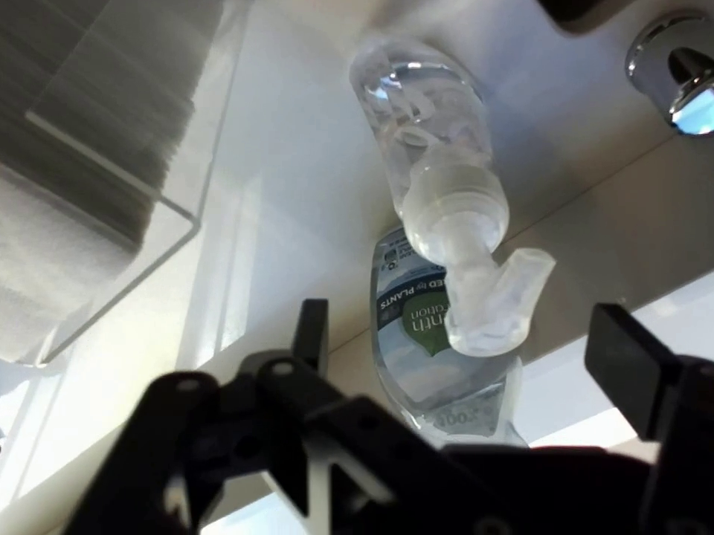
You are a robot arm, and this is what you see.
Distance from the spot at 244,408 to the spot at 367,242? (Unit: m) Number only. 0.292
For this photo, is the spot at 144,177 or the spot at 244,408 closer to the camera? spot at 244,408
Between the spot at 74,252 and the spot at 603,279, which is further from where the shot was taken? spot at 603,279
